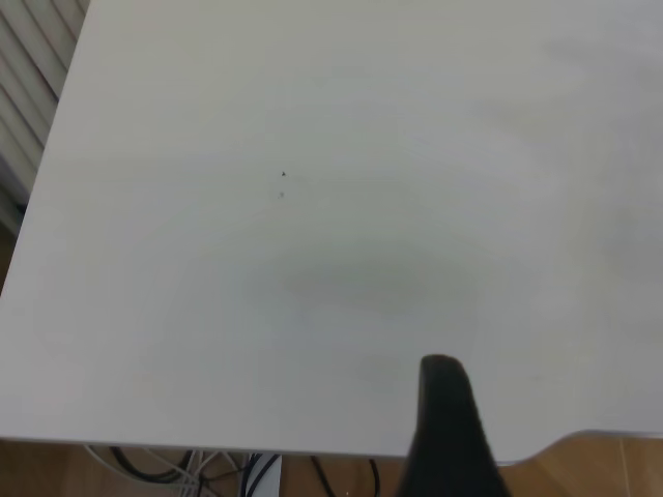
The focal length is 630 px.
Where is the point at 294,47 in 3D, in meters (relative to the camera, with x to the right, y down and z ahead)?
(-0.042, -0.203, 0.617)

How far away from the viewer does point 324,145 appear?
56.7 cm

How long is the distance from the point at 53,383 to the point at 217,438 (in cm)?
13.2

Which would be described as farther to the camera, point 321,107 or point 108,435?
point 321,107

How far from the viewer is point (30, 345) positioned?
491 mm

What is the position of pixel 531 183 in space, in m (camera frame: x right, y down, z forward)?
(0.166, -0.062, 0.546)

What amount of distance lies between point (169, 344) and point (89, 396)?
6.7 centimetres

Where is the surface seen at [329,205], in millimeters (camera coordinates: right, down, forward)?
(-7, -43, 541)

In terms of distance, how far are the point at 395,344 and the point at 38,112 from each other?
0.639 metres

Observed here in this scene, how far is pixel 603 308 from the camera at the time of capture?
0.497m

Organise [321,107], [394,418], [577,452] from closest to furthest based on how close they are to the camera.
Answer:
[394,418] → [321,107] → [577,452]

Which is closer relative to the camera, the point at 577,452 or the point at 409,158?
the point at 409,158

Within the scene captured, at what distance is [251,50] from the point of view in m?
0.616

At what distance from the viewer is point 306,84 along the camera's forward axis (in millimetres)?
597

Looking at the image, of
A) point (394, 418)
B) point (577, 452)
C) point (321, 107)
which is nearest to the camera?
point (394, 418)

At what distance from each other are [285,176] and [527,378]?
25.9cm

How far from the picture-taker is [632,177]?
54.7 centimetres

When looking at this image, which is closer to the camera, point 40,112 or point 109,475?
point 40,112

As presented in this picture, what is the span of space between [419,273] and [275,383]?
144 mm

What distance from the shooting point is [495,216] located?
0.533 metres

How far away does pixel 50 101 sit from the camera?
86.0cm

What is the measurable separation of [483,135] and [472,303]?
0.163m

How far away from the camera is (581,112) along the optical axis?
1.893 feet
